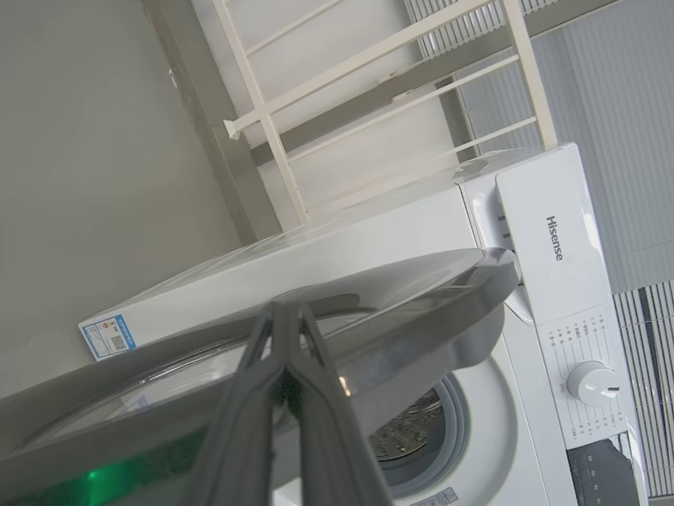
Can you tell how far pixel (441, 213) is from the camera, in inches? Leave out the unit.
18.2
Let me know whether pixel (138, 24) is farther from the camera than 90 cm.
yep
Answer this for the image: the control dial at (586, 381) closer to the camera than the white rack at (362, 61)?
yep
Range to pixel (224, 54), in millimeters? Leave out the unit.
1340
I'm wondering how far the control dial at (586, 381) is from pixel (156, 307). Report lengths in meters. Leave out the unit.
0.601
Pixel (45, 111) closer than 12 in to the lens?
nope
